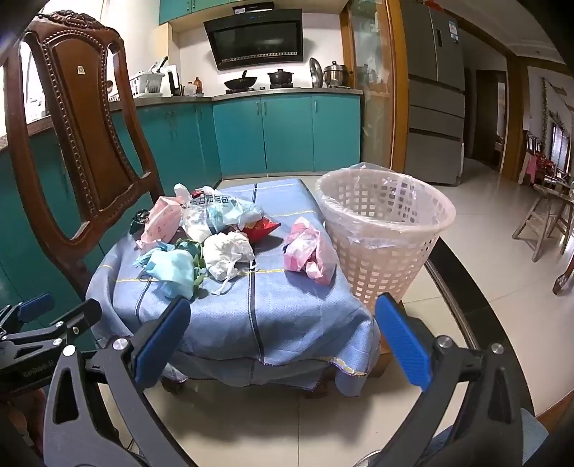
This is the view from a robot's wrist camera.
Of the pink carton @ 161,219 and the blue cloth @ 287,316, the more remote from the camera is the pink carton.
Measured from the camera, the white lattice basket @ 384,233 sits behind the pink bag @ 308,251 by 0.04 m.
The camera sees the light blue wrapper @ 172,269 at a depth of 0.25 m.
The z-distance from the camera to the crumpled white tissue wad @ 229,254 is 0.29 m.
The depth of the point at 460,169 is 1.85 m.
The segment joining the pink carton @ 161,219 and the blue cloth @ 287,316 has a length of 0.27 m.
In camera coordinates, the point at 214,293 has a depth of 0.27 m.
